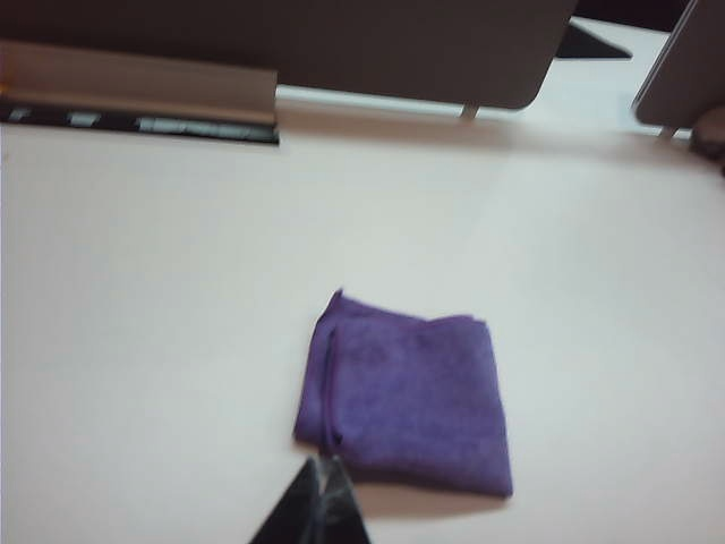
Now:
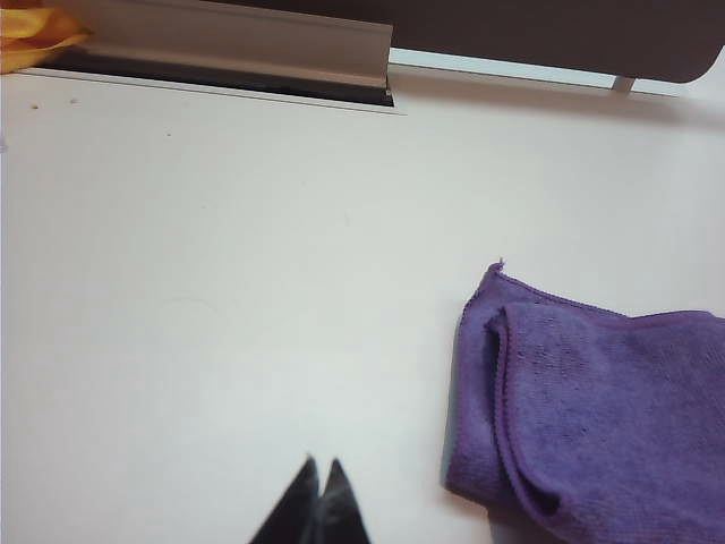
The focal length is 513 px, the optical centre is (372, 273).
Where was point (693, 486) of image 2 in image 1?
[434, 425]
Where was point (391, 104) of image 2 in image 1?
[277, 142]
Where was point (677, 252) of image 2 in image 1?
[474, 266]
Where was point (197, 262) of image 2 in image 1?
[125, 299]
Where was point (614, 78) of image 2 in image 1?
[462, 107]
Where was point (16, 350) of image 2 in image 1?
[5, 376]
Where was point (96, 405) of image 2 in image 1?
[67, 408]
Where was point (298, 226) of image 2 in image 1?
[200, 264]
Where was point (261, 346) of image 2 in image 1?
[175, 359]
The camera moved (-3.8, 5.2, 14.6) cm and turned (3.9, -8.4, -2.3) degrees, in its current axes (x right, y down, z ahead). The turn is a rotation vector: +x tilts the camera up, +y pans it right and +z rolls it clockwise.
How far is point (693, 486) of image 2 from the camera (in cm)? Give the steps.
In image 1: (434, 425)
Lens distortion: small
Corrected for the turn = (434, 425) rotated by (-3.9, 8.4, 2.3) degrees = (507, 473)
Parallax in x = 507 − 693 = -186 px
Pixels from centre = 507 − 372 = 135 px
Depth = (focal length × move right − pixels from centre × move ahead) / parallax = (513 × (-3.8) − 135 × 14.6) / (-186) = (-1949.4 − 1971) / (-186) = -3920.4 / (-186) = 21.1 cm
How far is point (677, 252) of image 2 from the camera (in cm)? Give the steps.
In image 1: (474, 266)
Lens distortion: small
Corrected for the turn = (474, 266) rotated by (-3.9, 8.4, 2.3) degrees = (555, 307)
Parallax in x = 555 − 677 = -122 px
Pixels from centre = 555 − 372 = 183 px
Depth = (focal length × move right − pixels from centre × move ahead) / parallax = (513 × (-3.8) − 183 × 14.6) / (-122) = (-1949.4 − 2671.8) / (-122) = -4621.2 / (-122) = 37.9 cm
